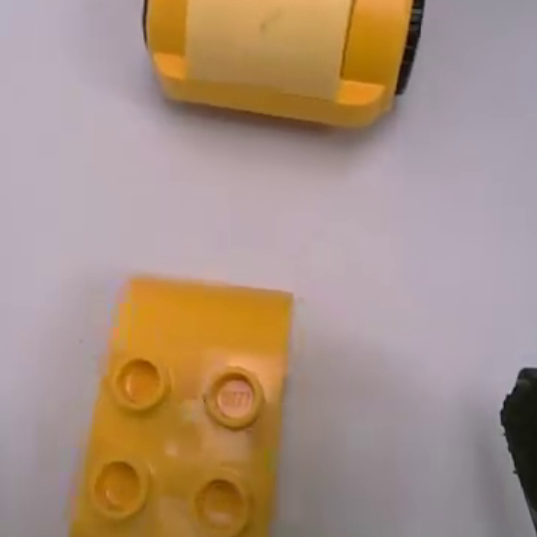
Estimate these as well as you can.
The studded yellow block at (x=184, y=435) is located 8 mm from the end effector's fingertips.
